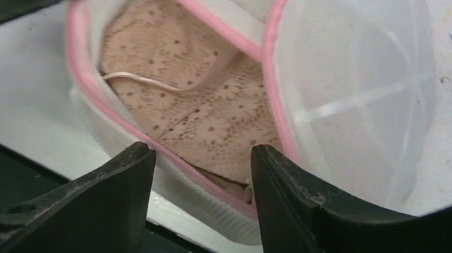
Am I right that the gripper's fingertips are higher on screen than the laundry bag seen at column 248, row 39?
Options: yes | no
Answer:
no
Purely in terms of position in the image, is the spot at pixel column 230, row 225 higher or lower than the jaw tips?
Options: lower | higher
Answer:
lower
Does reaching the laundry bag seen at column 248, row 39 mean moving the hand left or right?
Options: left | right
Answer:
right
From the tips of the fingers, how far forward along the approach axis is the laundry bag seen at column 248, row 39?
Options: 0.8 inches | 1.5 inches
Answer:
1.5 inches
